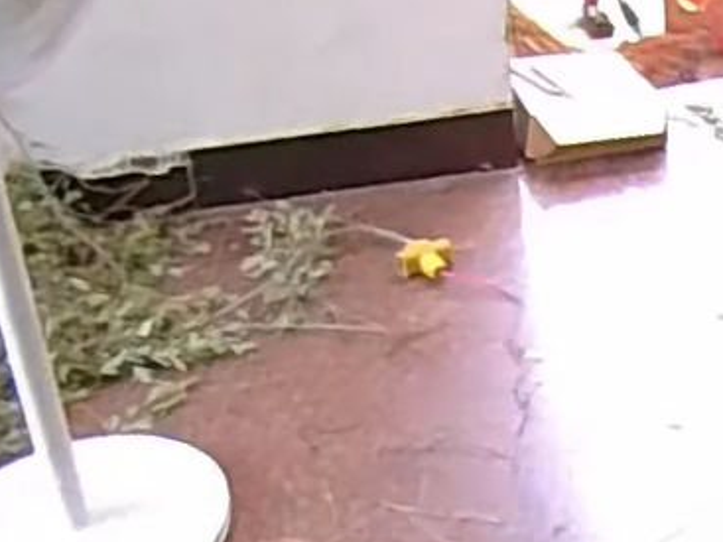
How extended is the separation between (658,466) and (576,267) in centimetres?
62.8

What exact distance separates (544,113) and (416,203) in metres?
0.33

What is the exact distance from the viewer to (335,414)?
159.6 centimetres

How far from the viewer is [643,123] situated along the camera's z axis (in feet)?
7.54

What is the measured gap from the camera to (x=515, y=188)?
7.086 feet

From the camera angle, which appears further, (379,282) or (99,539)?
(379,282)

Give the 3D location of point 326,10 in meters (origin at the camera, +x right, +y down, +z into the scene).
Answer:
(-0.060, -0.468, 2.260)

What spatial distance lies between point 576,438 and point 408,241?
57.1 cm

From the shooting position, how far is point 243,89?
2.24m

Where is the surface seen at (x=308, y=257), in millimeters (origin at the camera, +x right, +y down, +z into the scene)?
(-81, -23, 2031)

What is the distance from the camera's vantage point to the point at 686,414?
1.54 m

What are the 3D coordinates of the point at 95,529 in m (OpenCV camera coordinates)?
(-0.282, 0.276, 1.403)

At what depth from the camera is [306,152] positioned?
7.491ft

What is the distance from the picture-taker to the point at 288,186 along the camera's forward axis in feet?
7.47

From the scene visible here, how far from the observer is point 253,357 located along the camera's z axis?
1790mm

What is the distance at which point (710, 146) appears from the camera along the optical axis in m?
2.25

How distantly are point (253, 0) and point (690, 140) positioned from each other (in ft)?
2.73

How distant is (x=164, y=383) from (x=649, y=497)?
68.6 cm

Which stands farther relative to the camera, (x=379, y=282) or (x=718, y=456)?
(x=379, y=282)

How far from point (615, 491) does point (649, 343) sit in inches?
11.63
